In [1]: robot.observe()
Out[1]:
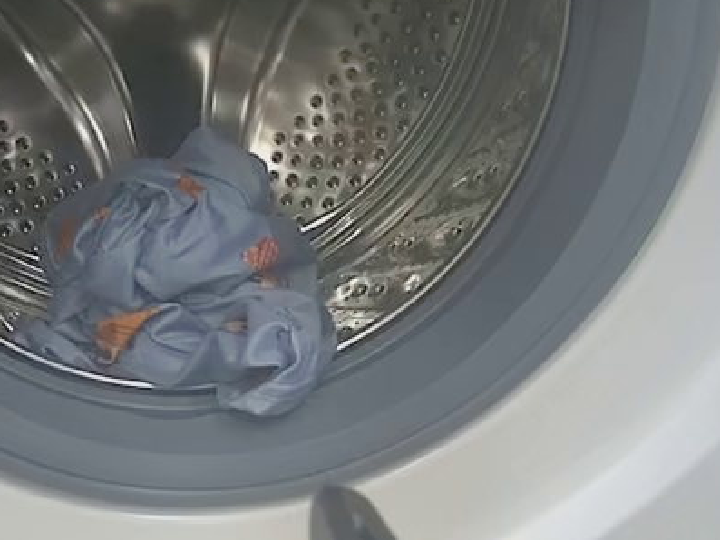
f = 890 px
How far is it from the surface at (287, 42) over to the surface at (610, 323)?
approximately 304 mm
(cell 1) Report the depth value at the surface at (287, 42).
approximately 574 mm
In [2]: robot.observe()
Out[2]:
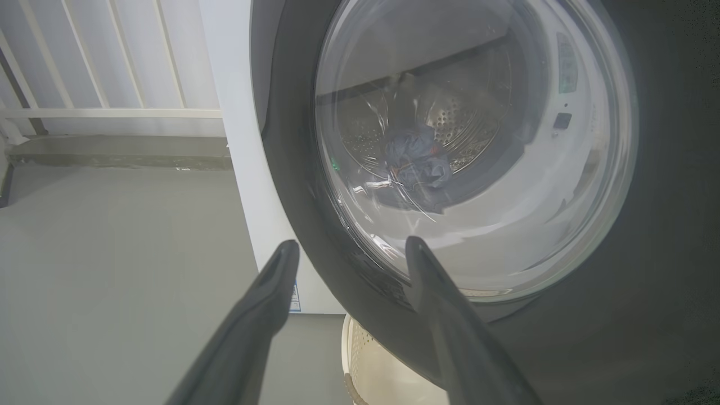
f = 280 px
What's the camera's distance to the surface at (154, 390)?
approximately 462 mm
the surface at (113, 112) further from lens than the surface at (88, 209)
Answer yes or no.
yes
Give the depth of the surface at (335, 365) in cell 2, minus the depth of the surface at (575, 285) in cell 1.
167 mm
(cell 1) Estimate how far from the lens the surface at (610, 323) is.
approximately 358 mm
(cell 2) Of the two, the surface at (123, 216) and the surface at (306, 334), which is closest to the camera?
the surface at (306, 334)
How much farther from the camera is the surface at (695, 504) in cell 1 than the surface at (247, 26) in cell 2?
61 mm
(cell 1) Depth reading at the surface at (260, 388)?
approximately 364 mm
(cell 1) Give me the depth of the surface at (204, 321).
approximately 400 mm
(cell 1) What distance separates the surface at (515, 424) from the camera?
approximately 369 mm
